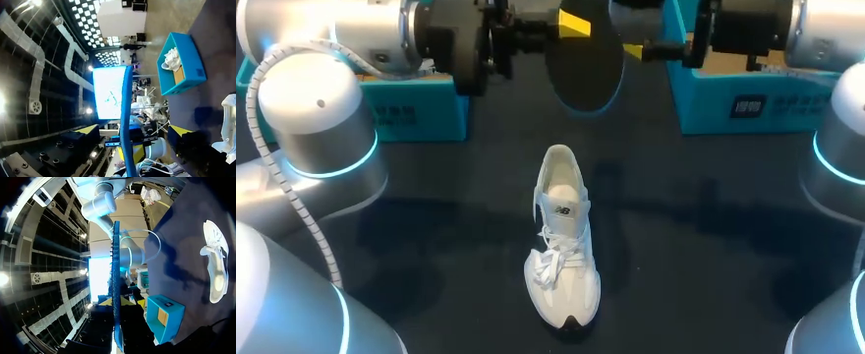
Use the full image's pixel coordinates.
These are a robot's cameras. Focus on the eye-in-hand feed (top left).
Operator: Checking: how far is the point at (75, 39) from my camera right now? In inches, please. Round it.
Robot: 254 in
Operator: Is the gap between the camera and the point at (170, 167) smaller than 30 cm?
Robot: no
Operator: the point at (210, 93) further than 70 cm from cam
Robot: no
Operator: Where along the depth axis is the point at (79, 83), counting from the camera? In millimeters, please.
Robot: 6802 mm
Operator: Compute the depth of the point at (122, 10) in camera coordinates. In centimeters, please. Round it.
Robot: 422 cm
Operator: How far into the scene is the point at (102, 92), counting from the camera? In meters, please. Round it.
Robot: 1.85 m
